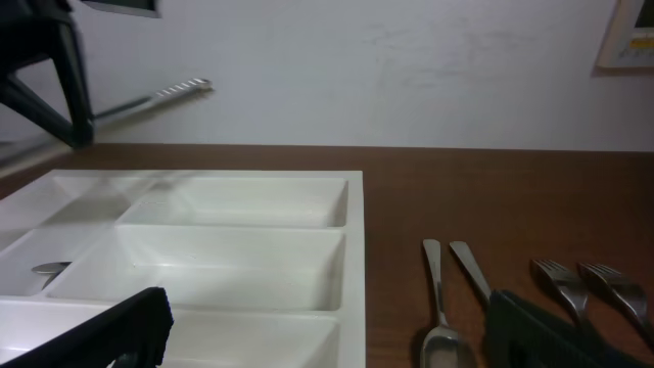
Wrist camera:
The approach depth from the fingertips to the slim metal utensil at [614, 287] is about 15.9 cm.
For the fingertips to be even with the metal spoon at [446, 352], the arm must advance 10.9 cm.
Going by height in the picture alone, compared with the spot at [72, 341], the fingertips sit higher.
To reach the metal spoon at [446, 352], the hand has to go right.
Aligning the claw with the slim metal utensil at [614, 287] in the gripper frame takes 25.9 cm right and 13.6 cm down.
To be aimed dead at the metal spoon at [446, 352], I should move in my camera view down.
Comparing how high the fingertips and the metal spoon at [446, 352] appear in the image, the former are higher.
